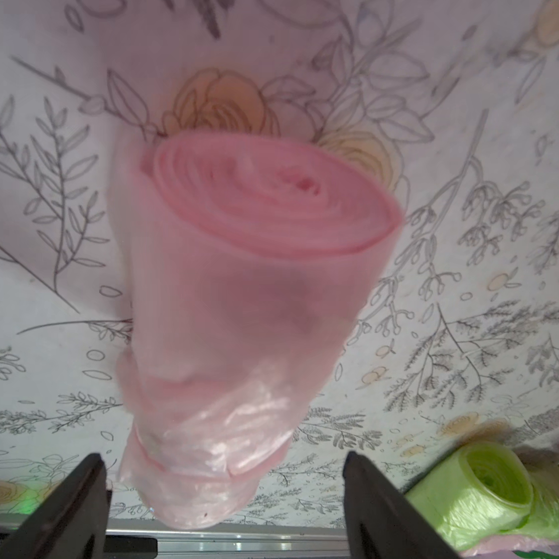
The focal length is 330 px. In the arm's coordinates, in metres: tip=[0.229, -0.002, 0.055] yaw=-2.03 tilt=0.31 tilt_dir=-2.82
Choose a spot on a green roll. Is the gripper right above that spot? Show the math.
Green roll: at (473, 494)
Going straight down, the gripper lands at: (205, 340)
Error right in the picture ≈ 0.182 m
Error up in the picture ≈ -0.167 m
Picture right, in the arm's axes = (cos(yaw), sin(yaw)) = (cos(-2.03), sin(-2.03)) = (-0.443, -0.896)
Picture up, in the arm's axes = (-sin(yaw), cos(yaw)) = (0.896, -0.443)
Move = error right × picture right + error up × picture up = 0.182 × (-0.443, -0.896) + (-0.167) × (0.896, -0.443) = (-0.230, -0.089) m
Goal = tip + move = (0.229, -0.002) + (-0.230, -0.089) = (-0.001, -0.091) m
Distance to move = √((-0.230)² + (-0.089)²) = 0.247 m
Lined up (within 0.02 m)? 0.247 ≥ 0.02, so no
